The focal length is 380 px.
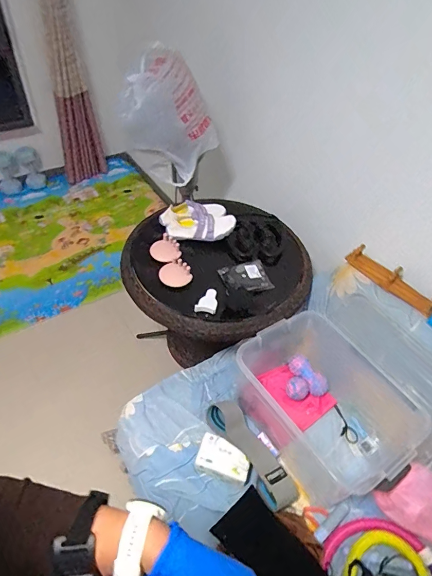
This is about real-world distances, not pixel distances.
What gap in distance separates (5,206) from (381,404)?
2.040m

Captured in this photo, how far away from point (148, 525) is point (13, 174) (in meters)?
2.301

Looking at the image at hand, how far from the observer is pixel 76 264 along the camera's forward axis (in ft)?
6.440

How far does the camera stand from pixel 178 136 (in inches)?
49.72

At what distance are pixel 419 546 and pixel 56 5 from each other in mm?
2606

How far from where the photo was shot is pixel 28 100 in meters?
2.385

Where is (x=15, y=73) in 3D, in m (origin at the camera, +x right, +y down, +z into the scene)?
(-1.218, -1.299, 2.324)

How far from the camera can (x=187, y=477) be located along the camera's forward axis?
39.62 inches

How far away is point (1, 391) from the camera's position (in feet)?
5.323

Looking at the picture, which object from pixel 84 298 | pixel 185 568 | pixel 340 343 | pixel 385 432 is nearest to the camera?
pixel 185 568

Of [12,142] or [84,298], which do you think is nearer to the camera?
[84,298]

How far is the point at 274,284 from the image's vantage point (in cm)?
119.5

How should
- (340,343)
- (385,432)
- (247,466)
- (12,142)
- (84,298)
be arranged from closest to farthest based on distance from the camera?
(247,466)
(385,432)
(340,343)
(84,298)
(12,142)

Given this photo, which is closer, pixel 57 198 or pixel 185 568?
pixel 185 568

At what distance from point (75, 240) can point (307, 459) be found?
156.6cm

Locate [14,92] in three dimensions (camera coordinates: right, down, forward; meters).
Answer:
(-1.253, -1.212, 2.379)

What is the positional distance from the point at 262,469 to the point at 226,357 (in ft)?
1.254

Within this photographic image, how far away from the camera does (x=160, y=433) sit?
1076 millimetres

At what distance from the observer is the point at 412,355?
1.078 m

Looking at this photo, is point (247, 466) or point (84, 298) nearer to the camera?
point (247, 466)

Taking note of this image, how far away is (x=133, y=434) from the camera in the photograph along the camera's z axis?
1063 millimetres

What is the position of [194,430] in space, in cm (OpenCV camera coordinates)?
(-6.2, 40.4, 108.7)

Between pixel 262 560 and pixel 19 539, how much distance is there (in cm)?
68.0
